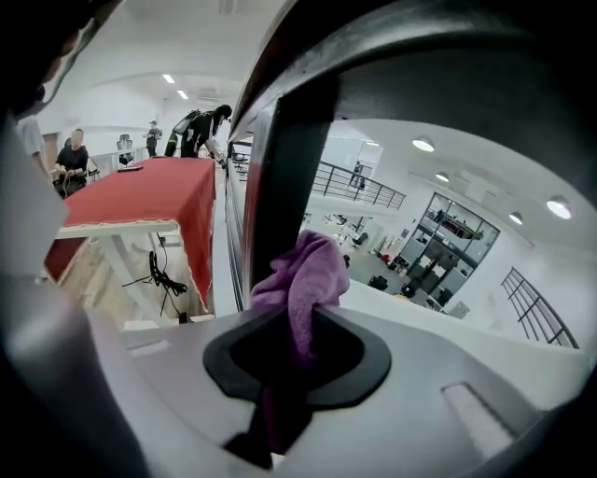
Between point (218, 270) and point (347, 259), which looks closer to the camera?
point (218, 270)

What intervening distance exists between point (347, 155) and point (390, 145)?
1.75m

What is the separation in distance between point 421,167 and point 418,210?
2.02 meters

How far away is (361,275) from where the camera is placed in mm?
5562

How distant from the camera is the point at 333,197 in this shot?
12.610 ft

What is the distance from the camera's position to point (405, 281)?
5.74m

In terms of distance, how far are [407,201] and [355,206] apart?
12.821 ft

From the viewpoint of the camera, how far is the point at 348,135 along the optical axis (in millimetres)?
4983

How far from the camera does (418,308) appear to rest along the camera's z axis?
1.11 meters

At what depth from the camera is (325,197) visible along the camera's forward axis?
11.909 ft

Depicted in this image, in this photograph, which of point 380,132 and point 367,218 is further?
point 367,218

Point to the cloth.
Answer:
(313,265)

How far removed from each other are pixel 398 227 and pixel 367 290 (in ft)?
20.64

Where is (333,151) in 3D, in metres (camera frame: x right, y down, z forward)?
(1.374, -3.661, 5.632)

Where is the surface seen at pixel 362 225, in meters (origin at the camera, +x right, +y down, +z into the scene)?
(3.802, -0.559, 8.496)

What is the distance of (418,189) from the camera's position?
17.603 ft

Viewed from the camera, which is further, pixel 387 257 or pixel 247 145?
pixel 387 257

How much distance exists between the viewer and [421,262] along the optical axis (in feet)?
18.39
